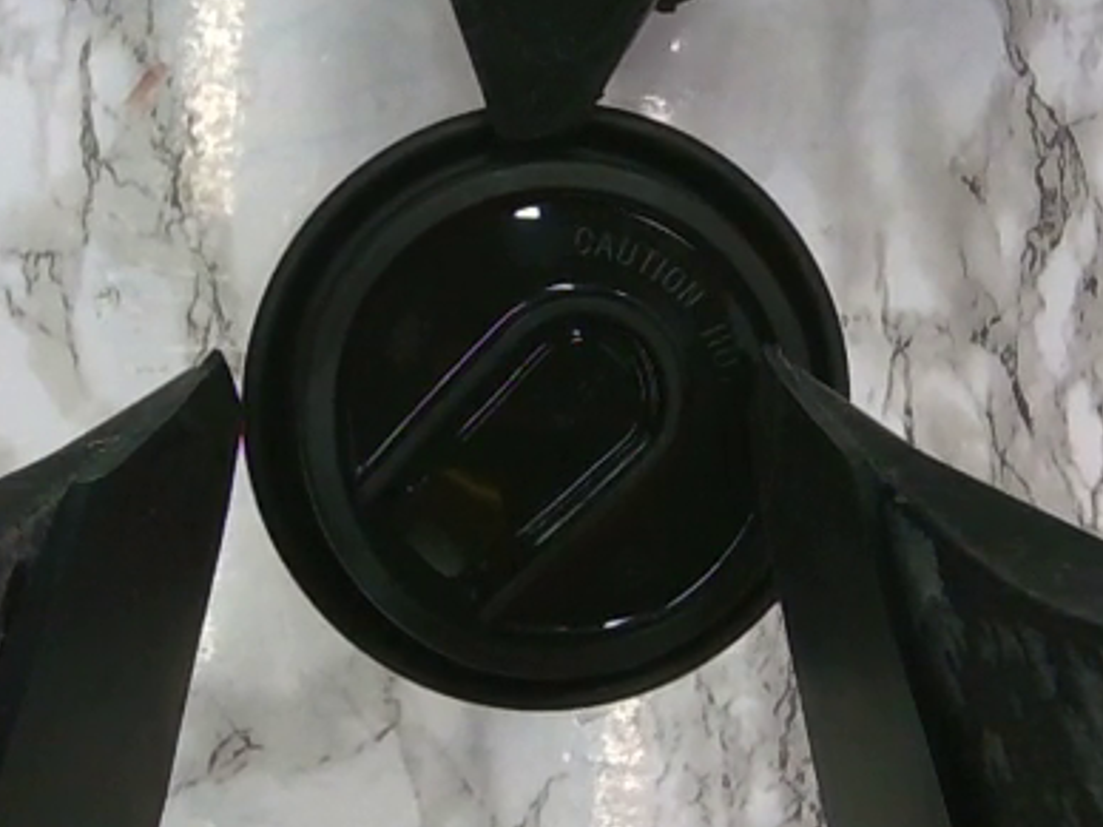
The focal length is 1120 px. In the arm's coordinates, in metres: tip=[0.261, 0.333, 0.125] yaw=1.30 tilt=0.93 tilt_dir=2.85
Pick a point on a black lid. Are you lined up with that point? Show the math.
Black lid: pixel (501, 379)
Going straight down, the gripper lands at: (490, 397)
Error right in the picture ≈ 0.001 m
Error up in the picture ≈ 0.002 m
Picture right, in the arm's axes = (cos(yaw), sin(yaw)) = (cos(1.30), sin(1.30)) = (0.267, 0.964)
Picture up, in the arm's axes = (-sin(yaw), cos(yaw)) = (-0.964, 0.267)
Move = error right × picture right + error up × picture up = 0.001 × (0.267, 0.964) + 0.002 × (-0.964, 0.267) = (-0.002, 0.001) m
New position = tip + move = (0.261, 0.333) + (-0.002, 0.001) = (0.259, 0.334) m
Distance to move = √((-0.002)² + 0.001²) = 0.002 m
Lined up (within 0.02 m)? 0.002 < 0.02, so yes
